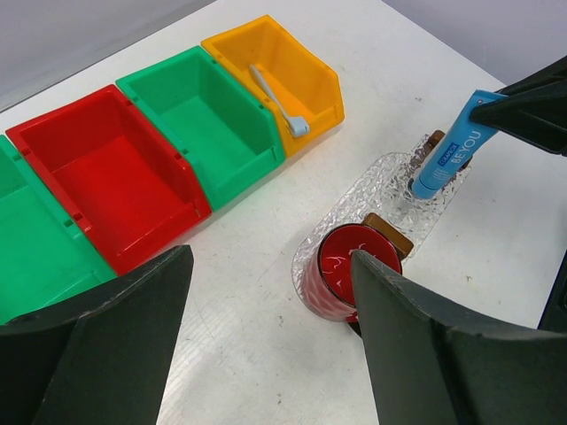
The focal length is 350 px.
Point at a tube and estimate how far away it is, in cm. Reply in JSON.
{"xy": [451, 158], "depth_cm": 35.4}
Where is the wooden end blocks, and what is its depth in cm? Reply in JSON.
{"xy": [390, 234], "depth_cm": 37.1}
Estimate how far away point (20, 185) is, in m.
0.391
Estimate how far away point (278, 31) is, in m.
0.485
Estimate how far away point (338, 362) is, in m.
0.384
